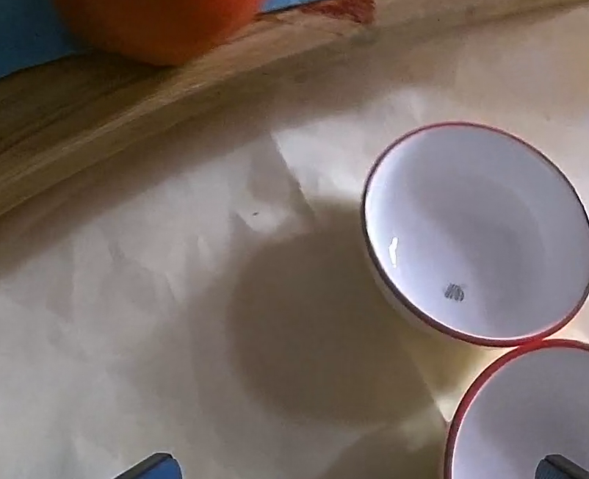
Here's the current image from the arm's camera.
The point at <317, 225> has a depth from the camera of 0.22 m.
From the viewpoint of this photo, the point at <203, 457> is 0.18 m away.
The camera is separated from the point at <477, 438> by 0.16 m.
